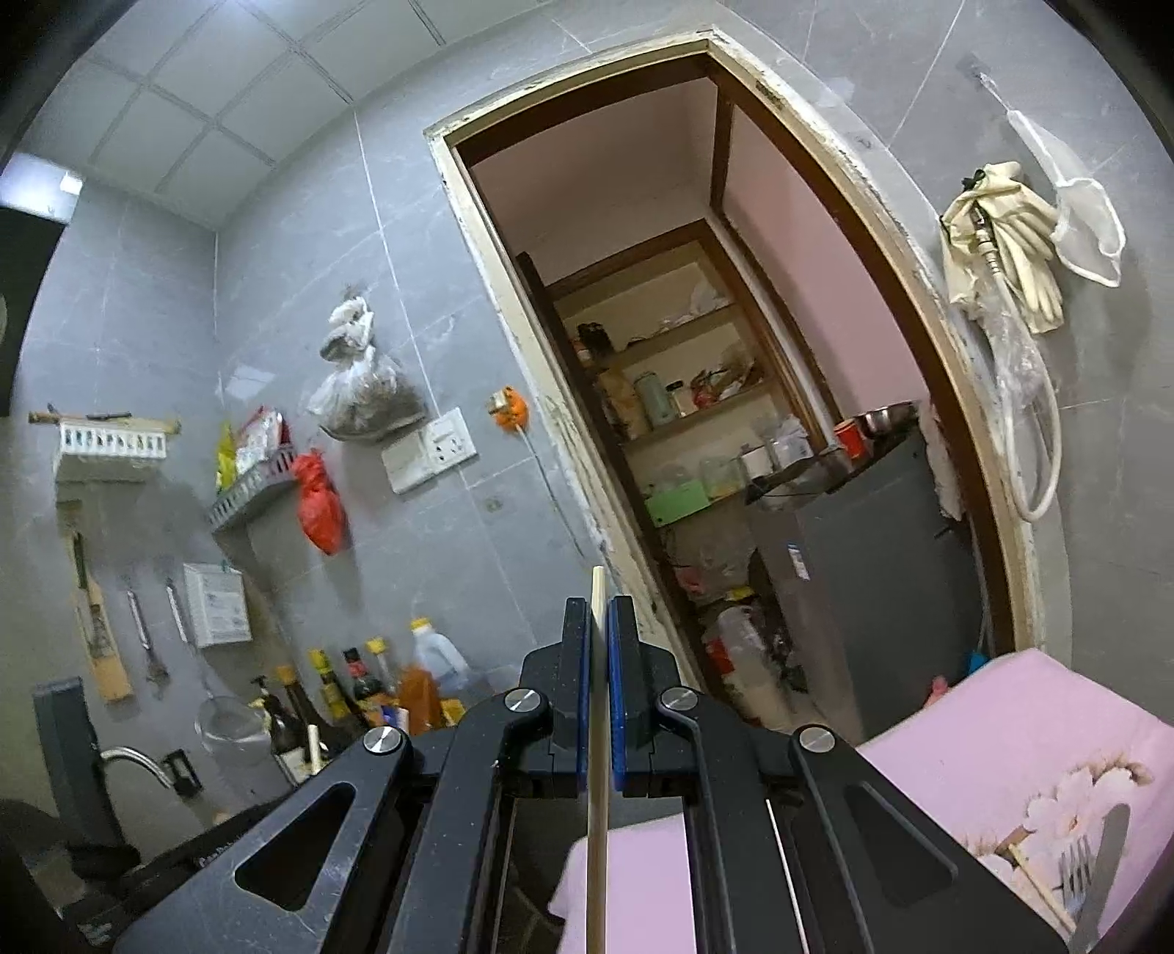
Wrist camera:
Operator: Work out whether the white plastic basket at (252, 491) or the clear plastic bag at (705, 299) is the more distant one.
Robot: clear plastic bag
